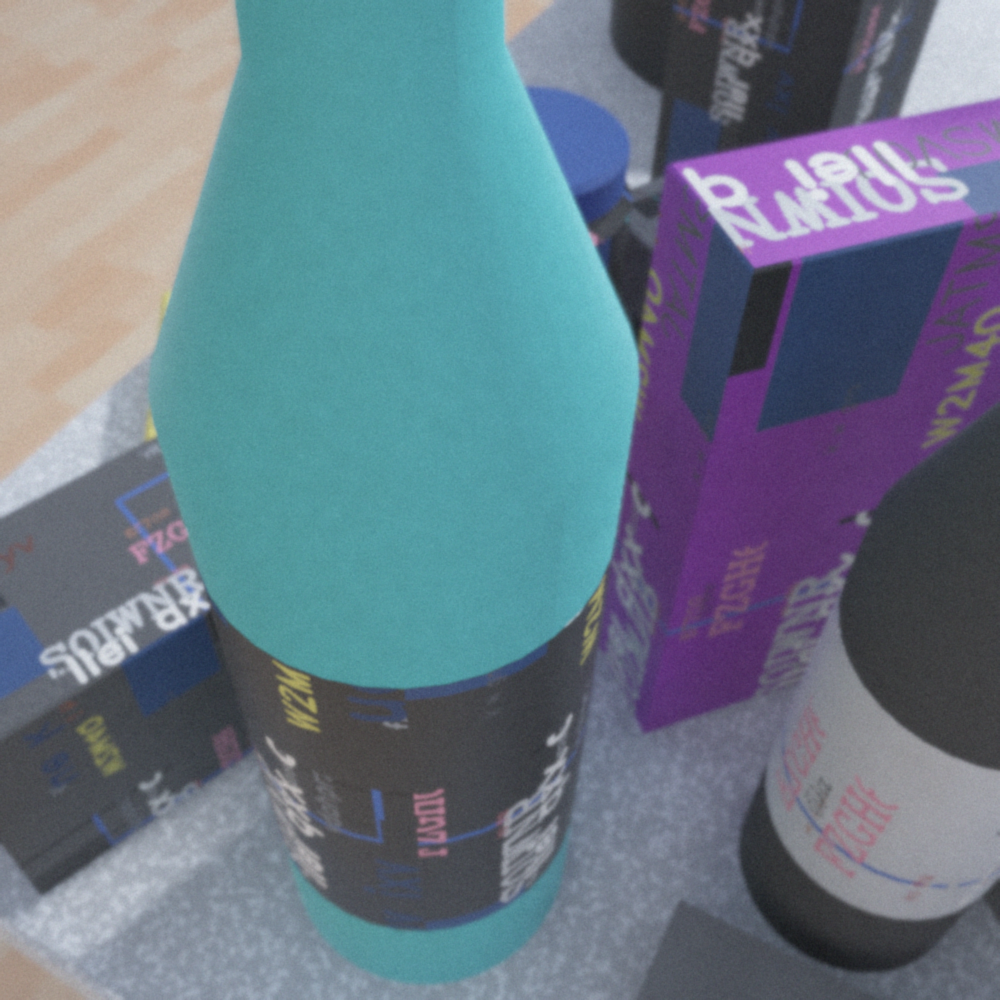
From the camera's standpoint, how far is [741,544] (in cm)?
28.0

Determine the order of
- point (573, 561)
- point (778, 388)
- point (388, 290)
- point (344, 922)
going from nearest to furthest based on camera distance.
point (388, 290) → point (573, 561) → point (778, 388) → point (344, 922)

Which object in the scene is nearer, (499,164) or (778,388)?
(499,164)

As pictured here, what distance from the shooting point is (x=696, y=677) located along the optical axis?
1.071ft

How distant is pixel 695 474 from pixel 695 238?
0.182 feet

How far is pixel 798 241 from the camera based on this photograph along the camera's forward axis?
214mm

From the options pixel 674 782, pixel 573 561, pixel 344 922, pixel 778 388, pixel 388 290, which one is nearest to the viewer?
pixel 388 290

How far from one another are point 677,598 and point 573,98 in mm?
161

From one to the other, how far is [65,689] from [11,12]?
2.125 metres

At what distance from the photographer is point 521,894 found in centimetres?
27.0

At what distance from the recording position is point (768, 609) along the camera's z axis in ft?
1.020

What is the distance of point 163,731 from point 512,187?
0.683ft

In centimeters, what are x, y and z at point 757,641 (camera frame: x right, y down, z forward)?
(7.3, 4.0, 32.3)

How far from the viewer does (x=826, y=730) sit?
0.243 meters

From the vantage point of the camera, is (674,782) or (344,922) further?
(674,782)

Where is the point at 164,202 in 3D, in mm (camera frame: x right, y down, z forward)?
(-494, -438, 1673)

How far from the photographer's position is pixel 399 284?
0.137 m

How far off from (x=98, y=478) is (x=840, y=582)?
205 mm

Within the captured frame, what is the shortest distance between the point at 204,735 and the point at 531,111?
0.724 ft

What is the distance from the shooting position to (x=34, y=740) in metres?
0.266

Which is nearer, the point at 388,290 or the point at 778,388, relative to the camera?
the point at 388,290

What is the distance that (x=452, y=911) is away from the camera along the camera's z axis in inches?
10.14

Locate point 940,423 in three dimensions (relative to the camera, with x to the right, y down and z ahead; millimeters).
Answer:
(105, -18, 271)
